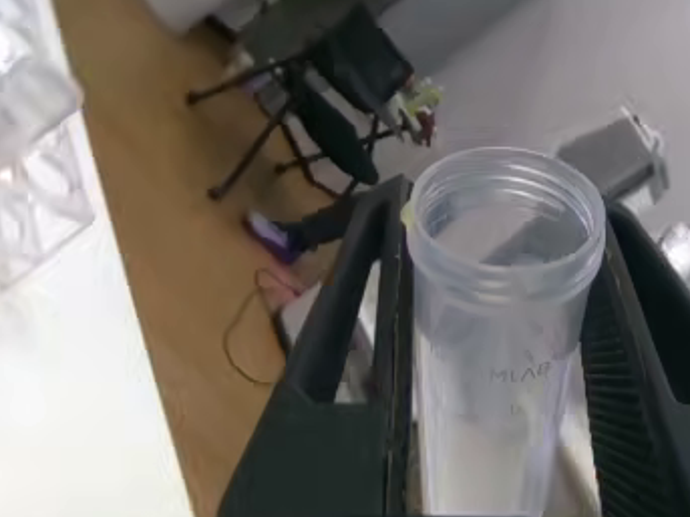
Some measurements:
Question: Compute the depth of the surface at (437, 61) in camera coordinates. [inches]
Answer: 145.3in.

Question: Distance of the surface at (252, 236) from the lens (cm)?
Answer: 247.5cm.

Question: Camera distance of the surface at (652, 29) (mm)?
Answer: 3125mm.

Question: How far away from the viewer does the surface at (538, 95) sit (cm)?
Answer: 338.2cm.

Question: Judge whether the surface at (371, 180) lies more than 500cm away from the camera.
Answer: No.

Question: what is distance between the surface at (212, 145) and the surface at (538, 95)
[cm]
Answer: 176.4cm.

